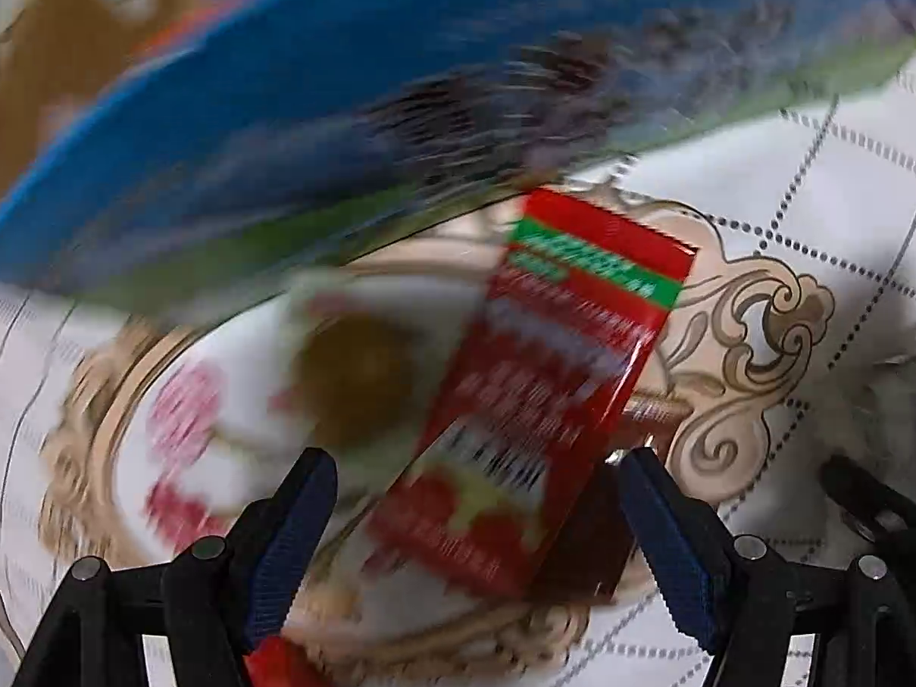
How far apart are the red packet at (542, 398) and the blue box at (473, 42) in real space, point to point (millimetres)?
104 mm

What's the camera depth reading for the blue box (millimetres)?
65 mm

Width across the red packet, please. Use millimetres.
55 mm

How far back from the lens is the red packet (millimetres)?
141 mm

